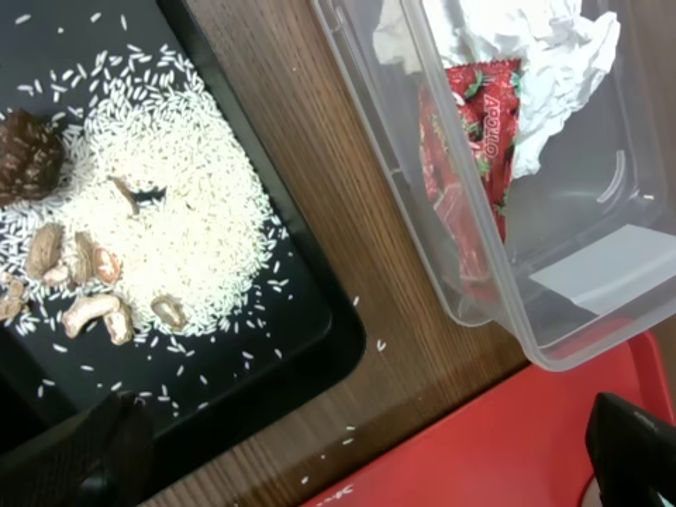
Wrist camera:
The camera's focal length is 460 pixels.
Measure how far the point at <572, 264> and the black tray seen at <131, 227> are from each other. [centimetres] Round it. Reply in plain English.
Going straight from the point at <572, 264> to the black tray seen at <131, 227> covers 26 centimetres.

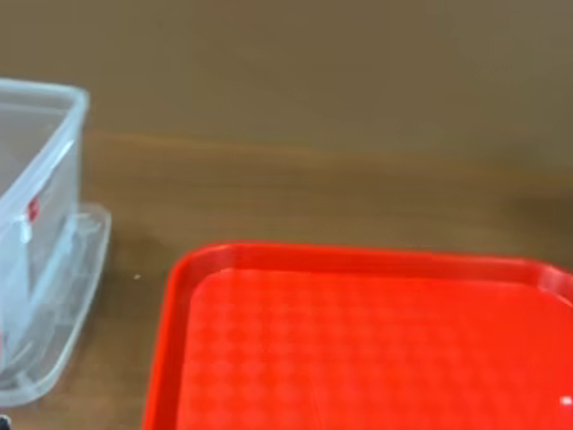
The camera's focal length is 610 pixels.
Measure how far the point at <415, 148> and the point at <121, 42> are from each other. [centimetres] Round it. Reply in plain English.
Going straight from the point at <415, 148> to the point at <121, 42> covers 31 centimetres.

